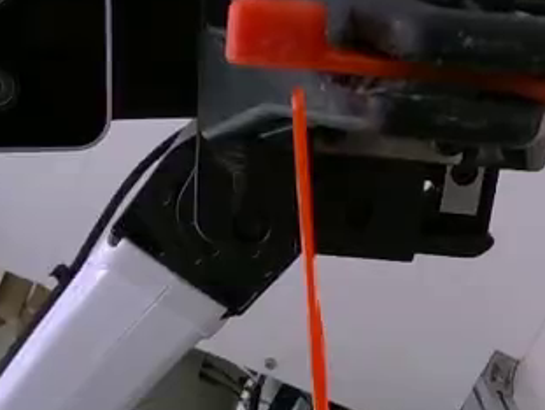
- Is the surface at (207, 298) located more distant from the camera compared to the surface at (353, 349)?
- No
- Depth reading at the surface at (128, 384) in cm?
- Approx. 29.6 cm
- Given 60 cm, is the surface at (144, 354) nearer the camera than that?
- Yes
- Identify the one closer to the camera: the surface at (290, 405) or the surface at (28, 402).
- The surface at (28, 402)
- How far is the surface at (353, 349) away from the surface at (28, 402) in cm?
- Approx. 61.9 cm
